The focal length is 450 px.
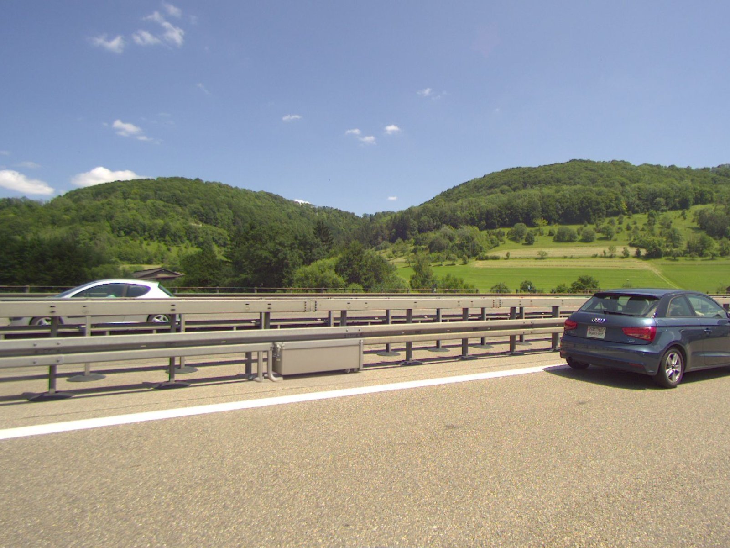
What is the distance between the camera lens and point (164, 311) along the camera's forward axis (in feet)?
20.5

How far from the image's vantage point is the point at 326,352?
8.82m

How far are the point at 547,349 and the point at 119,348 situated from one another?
20.2 ft

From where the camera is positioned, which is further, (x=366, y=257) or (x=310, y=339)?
(x=366, y=257)

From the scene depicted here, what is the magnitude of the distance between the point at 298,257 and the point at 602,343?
69353mm

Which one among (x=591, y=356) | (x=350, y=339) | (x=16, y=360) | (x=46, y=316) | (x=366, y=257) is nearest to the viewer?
(x=16, y=360)

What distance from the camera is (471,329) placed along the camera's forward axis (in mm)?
8459

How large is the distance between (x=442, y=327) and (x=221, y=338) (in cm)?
392

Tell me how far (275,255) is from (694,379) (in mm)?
72558

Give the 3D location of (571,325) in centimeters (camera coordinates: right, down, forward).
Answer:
(316, 76, 675)

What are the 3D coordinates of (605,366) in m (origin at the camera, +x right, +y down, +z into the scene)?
(3.41, 1.25, 6.24)

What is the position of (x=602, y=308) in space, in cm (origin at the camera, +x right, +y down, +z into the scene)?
(353, 49, 653)

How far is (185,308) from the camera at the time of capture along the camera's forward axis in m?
6.33

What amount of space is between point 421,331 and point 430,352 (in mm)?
1297

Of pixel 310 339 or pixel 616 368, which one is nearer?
pixel 616 368

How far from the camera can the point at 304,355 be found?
8943 millimetres

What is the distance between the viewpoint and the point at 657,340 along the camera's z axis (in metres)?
6.11

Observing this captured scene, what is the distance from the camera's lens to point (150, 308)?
20.0ft

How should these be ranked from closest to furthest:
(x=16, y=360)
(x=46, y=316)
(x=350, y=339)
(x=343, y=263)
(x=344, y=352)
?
1. (x=16, y=360)
2. (x=46, y=316)
3. (x=350, y=339)
4. (x=344, y=352)
5. (x=343, y=263)

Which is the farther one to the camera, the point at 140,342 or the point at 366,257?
the point at 366,257

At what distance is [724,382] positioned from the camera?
21.2 feet

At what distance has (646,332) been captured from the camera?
6078mm

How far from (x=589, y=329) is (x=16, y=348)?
291 inches
